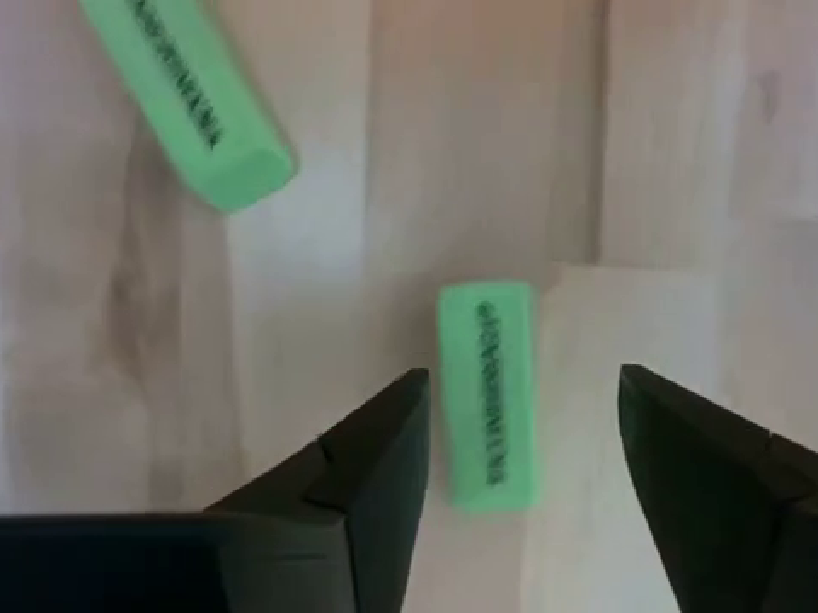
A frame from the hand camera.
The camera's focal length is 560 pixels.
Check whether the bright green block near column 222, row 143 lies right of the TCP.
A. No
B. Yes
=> A. No
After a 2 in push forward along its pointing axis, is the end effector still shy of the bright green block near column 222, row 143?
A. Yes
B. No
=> B. No
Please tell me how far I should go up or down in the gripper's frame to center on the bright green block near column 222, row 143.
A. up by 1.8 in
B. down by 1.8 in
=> A. up by 1.8 in
